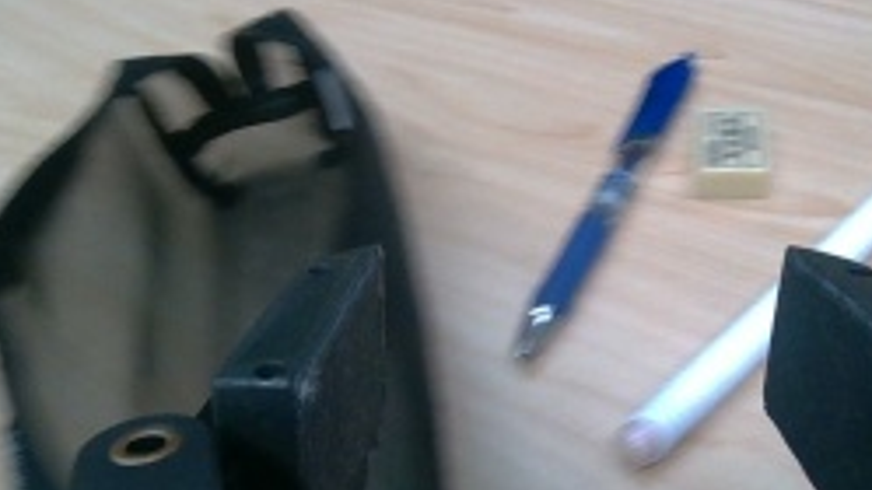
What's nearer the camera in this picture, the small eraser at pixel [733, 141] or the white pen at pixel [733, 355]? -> The white pen
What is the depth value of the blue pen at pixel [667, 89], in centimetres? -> ~27.8 cm
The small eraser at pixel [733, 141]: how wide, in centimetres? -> ~2.3 cm
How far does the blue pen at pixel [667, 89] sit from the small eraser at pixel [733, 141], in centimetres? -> ~4.0 cm
